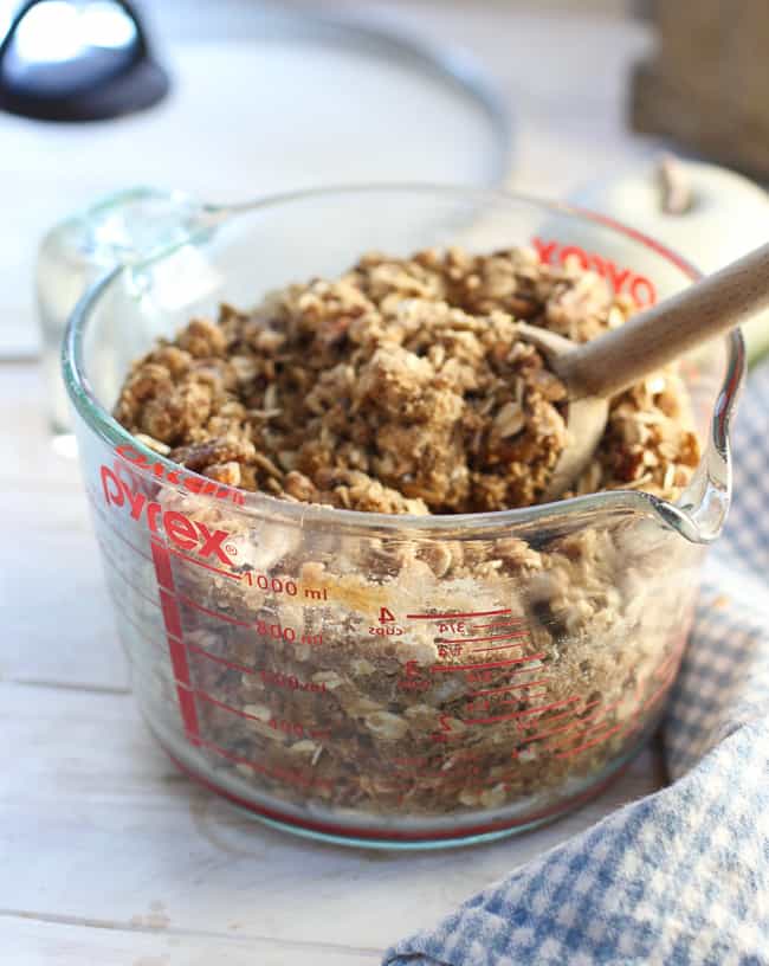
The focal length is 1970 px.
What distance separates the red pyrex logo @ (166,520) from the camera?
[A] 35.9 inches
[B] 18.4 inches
[B]
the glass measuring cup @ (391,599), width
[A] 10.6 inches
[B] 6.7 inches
[B]
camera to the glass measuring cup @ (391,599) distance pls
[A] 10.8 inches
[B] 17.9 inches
[B]
